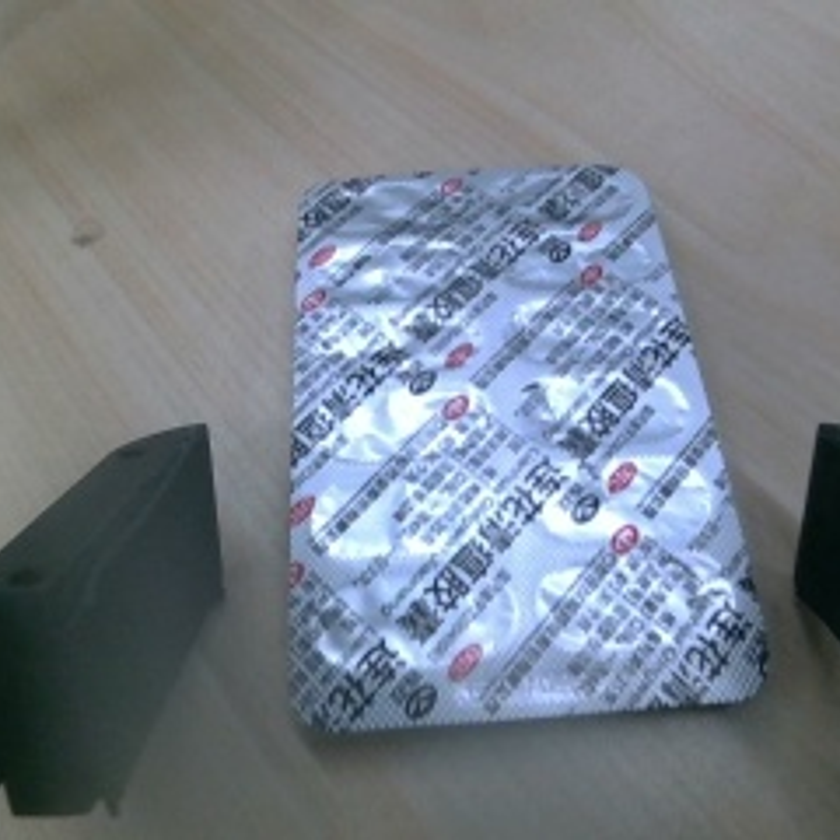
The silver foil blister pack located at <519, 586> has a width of 5.9 cm.
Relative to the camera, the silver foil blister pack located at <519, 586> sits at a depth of 9.8 cm.
